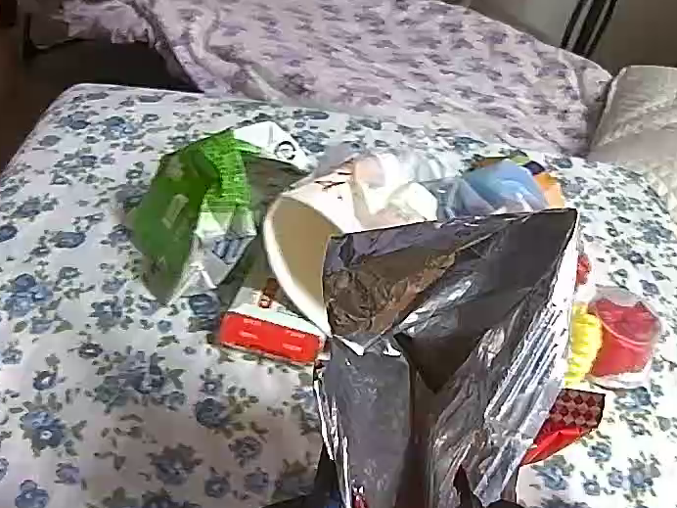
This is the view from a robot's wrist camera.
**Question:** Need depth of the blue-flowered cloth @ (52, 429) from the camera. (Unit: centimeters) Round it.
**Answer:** 22 cm

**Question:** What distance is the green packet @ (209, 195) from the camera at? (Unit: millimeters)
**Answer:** 240 mm

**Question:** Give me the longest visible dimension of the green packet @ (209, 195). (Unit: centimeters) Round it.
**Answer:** 10 cm

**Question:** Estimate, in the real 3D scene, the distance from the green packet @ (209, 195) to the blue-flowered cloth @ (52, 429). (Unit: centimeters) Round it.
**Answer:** 12 cm

